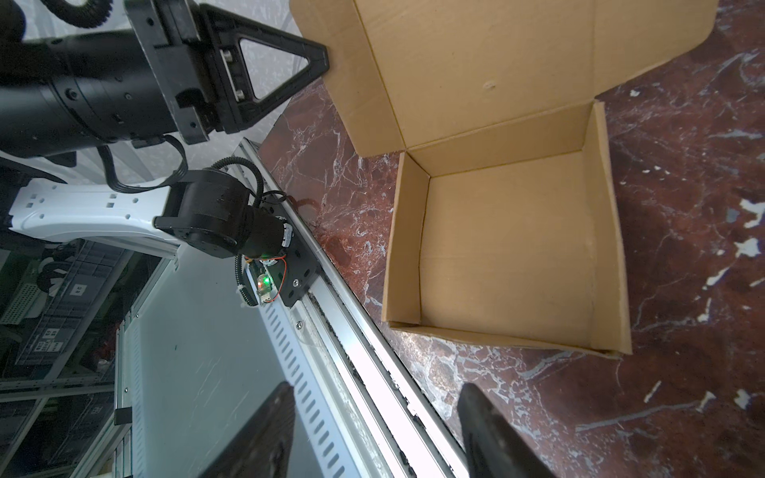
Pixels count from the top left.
Input: Quick check: fingertips to the box located at (466, 83), along the approach axis, how far? Answer in cm.
Output: Around 16.8 cm to go.
Input: Is the box located at (466, 83) positioned to the left or right of the gripper in this frame?
Output: From what I can see, right.
Input: How far vertically does the box located at (466, 83) sit from the gripper's forward line, in the gripper's own frame? Answer in cm.
Output: 9.5 cm up relative to the gripper axis.
